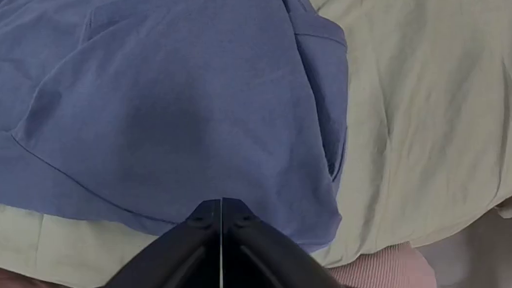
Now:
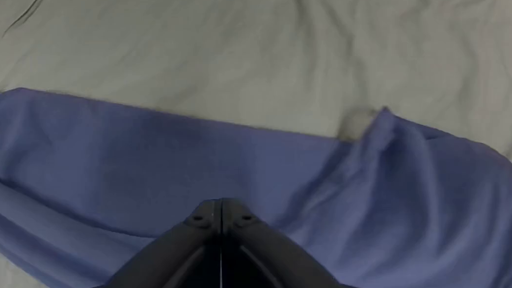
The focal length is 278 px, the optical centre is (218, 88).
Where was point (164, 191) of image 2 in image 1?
[5, 103]
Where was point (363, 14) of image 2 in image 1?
out of view
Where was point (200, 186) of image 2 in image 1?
[25, 90]
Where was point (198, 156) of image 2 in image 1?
[27, 71]
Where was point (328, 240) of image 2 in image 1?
[104, 102]
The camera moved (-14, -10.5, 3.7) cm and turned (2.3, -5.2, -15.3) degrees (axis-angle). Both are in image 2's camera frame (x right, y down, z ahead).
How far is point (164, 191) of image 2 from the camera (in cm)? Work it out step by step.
Same point in image 1: (5, 103)
Lens distortion: too large to triangulate
Depth by eye ≈ 19.7 cm
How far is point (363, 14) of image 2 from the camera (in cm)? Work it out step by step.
Same point in image 1: out of view, so can't triangulate
Depth by eye ≈ 28.8 cm
